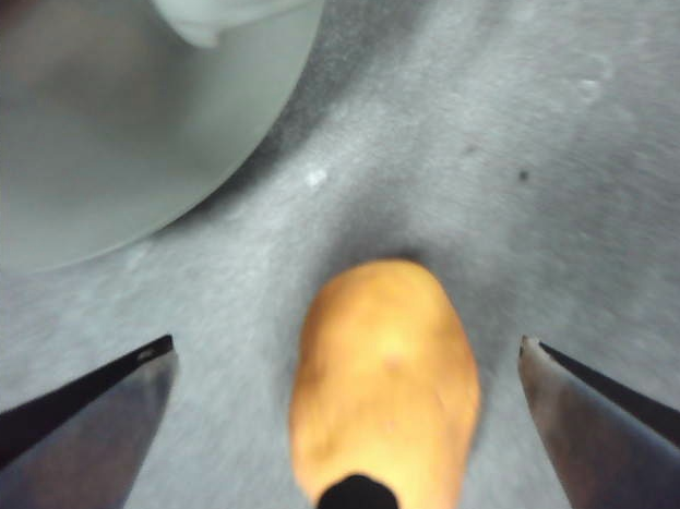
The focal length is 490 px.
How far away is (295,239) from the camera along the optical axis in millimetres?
210

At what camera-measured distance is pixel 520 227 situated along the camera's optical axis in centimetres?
20.4

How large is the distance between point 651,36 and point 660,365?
0.457 feet

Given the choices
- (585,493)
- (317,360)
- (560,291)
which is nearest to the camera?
(585,493)

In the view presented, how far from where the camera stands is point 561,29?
212 mm

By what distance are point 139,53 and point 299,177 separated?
7.5 cm

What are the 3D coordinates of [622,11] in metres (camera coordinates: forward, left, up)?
(0.211, -0.122, 0.106)

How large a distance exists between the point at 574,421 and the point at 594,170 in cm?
13.4

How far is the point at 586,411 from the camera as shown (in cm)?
10.2

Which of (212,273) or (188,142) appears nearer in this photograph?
(188,142)

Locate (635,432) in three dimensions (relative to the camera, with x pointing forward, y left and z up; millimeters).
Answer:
(88, -53, -32)

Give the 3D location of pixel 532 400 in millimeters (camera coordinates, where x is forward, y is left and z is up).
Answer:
(125, -49, -37)

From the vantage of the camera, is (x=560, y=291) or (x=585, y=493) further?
(x=560, y=291)

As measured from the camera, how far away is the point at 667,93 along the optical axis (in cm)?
20.6

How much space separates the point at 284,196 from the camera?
212mm

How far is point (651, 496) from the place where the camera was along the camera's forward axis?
3.32 inches

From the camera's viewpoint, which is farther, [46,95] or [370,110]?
[370,110]

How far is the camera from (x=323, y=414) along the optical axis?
5.93 inches

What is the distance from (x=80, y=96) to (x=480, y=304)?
0.551 ft

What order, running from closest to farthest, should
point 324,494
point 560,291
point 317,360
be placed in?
point 324,494, point 317,360, point 560,291

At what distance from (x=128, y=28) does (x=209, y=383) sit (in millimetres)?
138

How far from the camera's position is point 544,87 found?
0.209 m

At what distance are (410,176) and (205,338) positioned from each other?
0.111 metres
